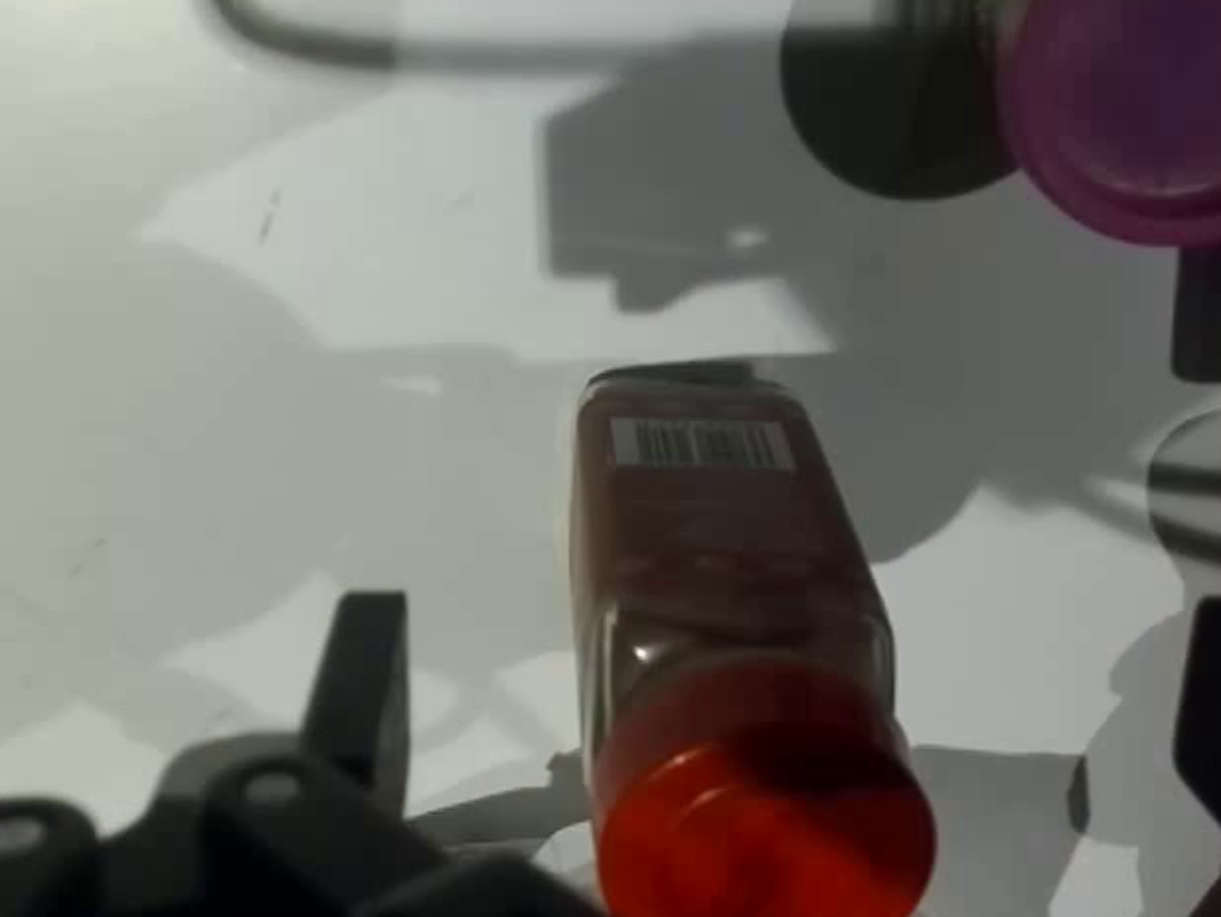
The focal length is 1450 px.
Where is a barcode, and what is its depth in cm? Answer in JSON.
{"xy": [649, 443], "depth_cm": 24.5}
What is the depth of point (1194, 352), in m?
0.27
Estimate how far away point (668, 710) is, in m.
0.19
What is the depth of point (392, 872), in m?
0.10
